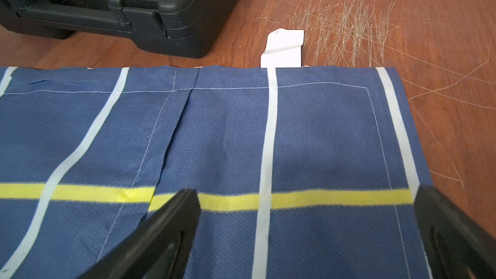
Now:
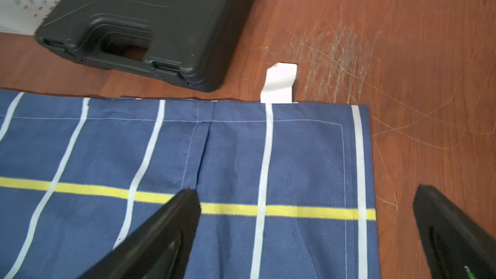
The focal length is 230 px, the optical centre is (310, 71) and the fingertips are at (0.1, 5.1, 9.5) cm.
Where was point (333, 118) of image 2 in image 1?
[356, 81]
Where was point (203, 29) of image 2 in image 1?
out of view
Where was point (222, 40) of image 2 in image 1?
out of view
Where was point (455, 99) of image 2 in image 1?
[492, 59]
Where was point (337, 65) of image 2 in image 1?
[350, 32]
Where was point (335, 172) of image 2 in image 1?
[368, 142]
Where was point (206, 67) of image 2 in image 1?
[194, 9]
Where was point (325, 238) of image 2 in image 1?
[366, 233]
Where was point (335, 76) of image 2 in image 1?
[350, 41]
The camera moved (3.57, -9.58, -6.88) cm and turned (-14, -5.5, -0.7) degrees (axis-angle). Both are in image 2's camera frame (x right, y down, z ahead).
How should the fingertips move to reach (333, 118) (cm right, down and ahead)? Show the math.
In image 1: (356, 81)
Lens distortion: small
Corrected for the turn = (356, 81) rotated by (14, 5.5, 0.7) degrees = (381, 24)
Disparity in y = 24 − 118 = -94 px
Pixels from centre = 24 − 71 = -47 px
Depth = (focal length × move down − pixels from centre × move ahead) / disparity = (230 × (-9.58) − (-47) × (-6.88)) / (-94) = (-2203.4 − 323.36) / (-94) = -2526.76 / (-94) = 26.9 cm
Right of the camera ≈ 2.7 cm
Down from the camera ≈ 5.0 cm
Offset = (right, down, depth) − fingertips = (2.7, 5.0, 26.9) − (0.1, 5.1, 9.5) = (2.6, -0.1, 17.4) cm
Between the fingers? no
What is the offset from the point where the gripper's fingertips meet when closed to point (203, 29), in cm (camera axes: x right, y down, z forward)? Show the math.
In image 1: out of view, so can't triangulate
Depth ≈ 26.7 cm
Right of the camera ≈ -12.4 cm
Down from the camera ≈ -4.5 cm
Offset = (right, down, depth) − fingertips = (-12.4, -4.5, 26.7) − (0.1, 5.1, 9.5) = (-12.5, -9.6, 17.2) cm
Between the fingers? no
